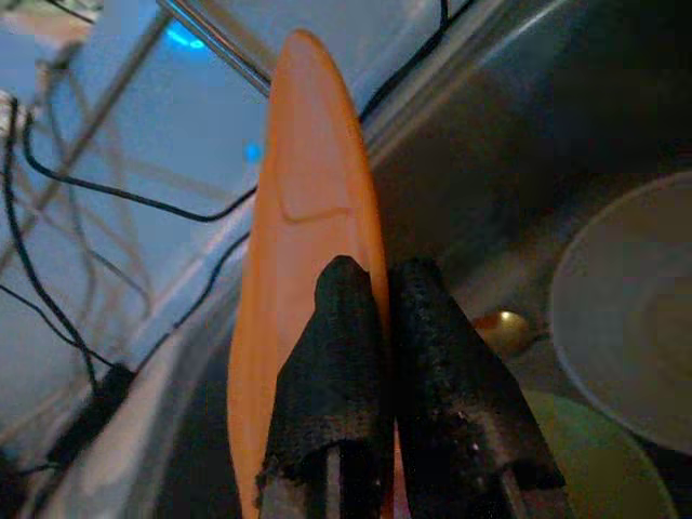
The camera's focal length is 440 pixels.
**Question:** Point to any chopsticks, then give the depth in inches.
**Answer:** Not in view

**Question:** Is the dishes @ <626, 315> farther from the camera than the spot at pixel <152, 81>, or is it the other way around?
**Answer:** The spot at pixel <152, 81>

